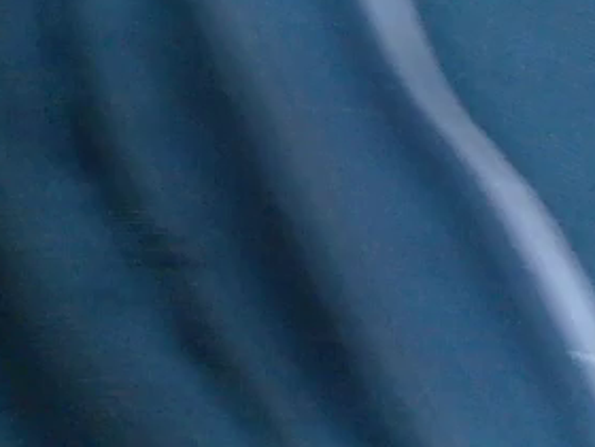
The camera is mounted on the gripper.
Estimate the distance from the camera to the surface at (538, 109).
1. 43.9 centimeters
2. 21.1 centimeters
3. 91.5 centimeters
-> 2
I'd like the distance from the camera to the surface at (132, 113).
1. 21.2 centimeters
2. 39.2 centimeters
3. 72.4 centimeters
-> 1
What is the distance between the camera and the surface at (445, 181)?
1. 7.8 centimeters
2. 12.4 centimeters
3. 19.7 centimeters
4. 4.9 centimeters
-> 3
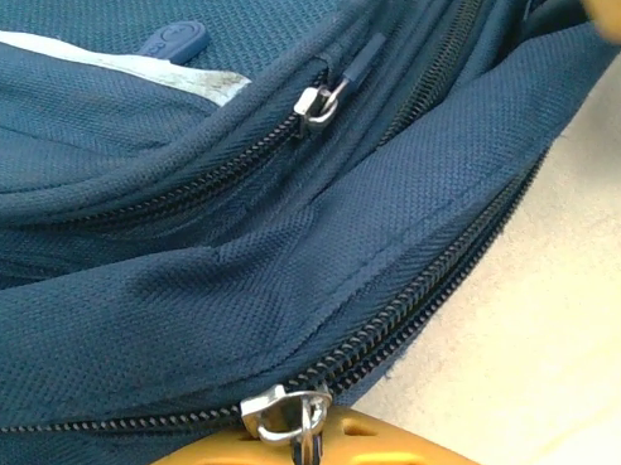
Estimate the distance from the camera to the surface at (5, 78).
1. 15.3 centimeters
2. 7.8 centimeters
-> 1
I'd like the distance from the camera to the surface at (452, 440).
1. 13.6 centimeters
2. 1.9 centimeters
3. 7.1 centimeters
4. 3.7 centimeters
-> 1
What is the distance between the camera and the surface at (154, 207)?
1. 12.7 centimeters
2. 21.7 centimeters
-> 1
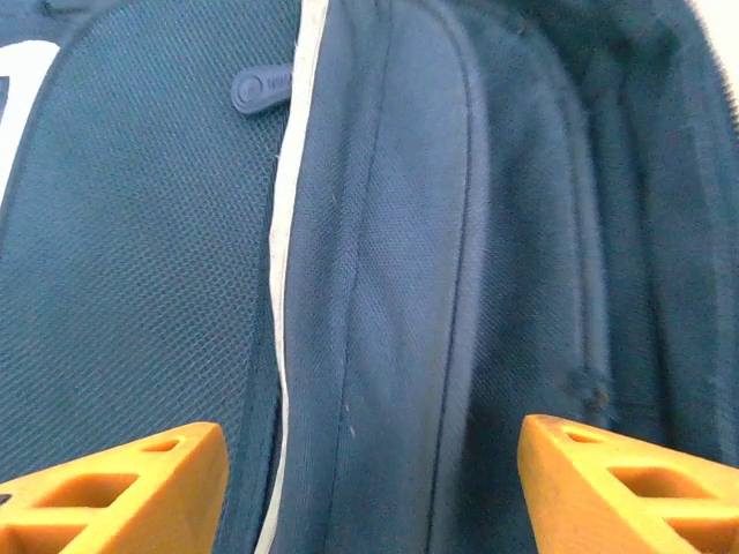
Estimate the distance from the camera to the surface at (649, 455).
1. 14.0 centimeters
2. 27.2 centimeters
3. 3.7 centimeters
4. 7.2 centimeters
-> 4
I'd like the distance from the camera to the surface at (596, 466).
1. 17.4 centimeters
2. 6.9 centimeters
3. 27.6 centimeters
4. 10.9 centimeters
-> 2
What is the distance between the camera and the surface at (567, 465)?
1. 7.3 centimeters
2. 13.7 centimeters
-> 1
